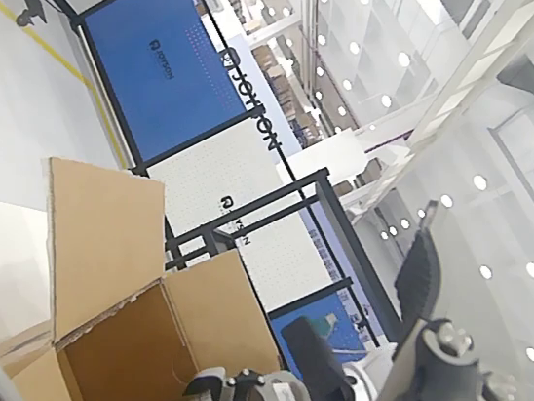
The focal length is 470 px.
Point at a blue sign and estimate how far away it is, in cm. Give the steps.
Position in the image: (162, 65)
Endpoints: (111, 87), (210, 40)
Size in pixels = √((210 − 111)² + (87 − 40)²) = 110 px
True size ≈ 85.7 cm
Depth = focal length × true size / size in pixels = 470 × 85.7 / 110 = 366.2 cm
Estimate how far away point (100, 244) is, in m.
0.368
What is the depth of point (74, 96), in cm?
316.4
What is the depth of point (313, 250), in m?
3.155
